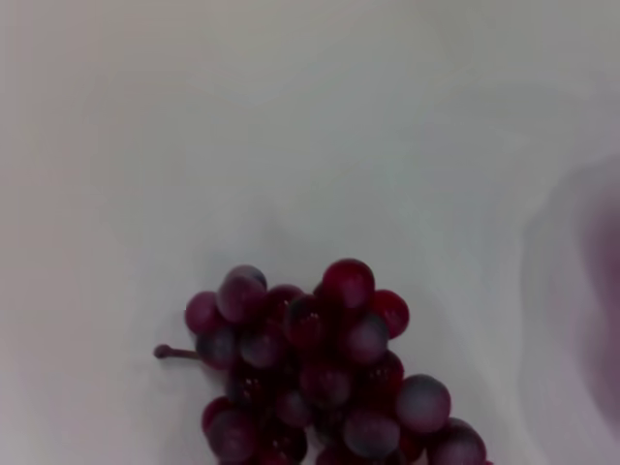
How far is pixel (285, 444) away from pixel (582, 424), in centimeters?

14 centimeters

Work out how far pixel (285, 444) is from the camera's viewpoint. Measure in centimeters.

22 centimeters

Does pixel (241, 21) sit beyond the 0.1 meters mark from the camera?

yes

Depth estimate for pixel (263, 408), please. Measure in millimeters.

223 millimeters

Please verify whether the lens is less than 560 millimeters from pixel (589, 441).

yes

